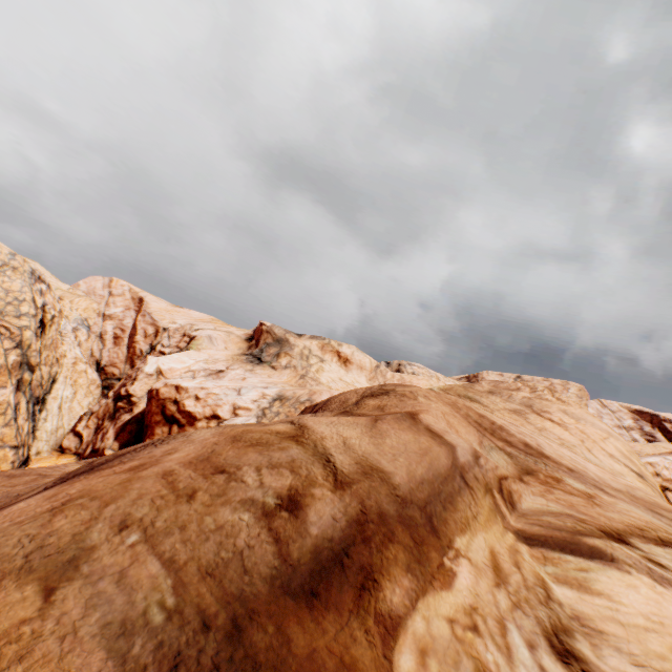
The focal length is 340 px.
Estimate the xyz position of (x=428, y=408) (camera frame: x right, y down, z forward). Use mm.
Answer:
(1730, 1358, 6254)

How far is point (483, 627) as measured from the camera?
267cm

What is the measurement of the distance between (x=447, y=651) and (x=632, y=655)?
64.7 inches

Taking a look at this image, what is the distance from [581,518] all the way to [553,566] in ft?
3.43

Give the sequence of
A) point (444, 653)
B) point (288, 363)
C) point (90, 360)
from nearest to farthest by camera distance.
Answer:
point (444, 653) < point (288, 363) < point (90, 360)

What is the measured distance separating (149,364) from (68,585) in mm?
31679

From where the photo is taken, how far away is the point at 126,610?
2.09 meters

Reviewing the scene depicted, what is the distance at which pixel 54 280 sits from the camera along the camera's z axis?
4041 cm

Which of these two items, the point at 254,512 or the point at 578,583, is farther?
the point at 578,583

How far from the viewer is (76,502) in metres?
2.84

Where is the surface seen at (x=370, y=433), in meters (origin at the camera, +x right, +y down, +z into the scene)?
(0.45, 1.29, 4.47)

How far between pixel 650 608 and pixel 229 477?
4.07m

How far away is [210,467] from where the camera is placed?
371 cm

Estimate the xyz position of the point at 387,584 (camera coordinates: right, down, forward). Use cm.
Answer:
(42, 202, 274)

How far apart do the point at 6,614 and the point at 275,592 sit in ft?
5.12

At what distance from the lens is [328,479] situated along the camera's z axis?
339 cm

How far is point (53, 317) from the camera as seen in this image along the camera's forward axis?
95.1 ft

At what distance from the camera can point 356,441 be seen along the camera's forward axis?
13.9 ft

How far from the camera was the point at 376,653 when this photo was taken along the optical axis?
2.25 m

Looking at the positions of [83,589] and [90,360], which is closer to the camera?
[83,589]

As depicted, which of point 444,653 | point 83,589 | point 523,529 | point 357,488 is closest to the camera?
point 83,589

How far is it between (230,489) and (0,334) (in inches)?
1157

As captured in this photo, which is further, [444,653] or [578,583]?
[578,583]
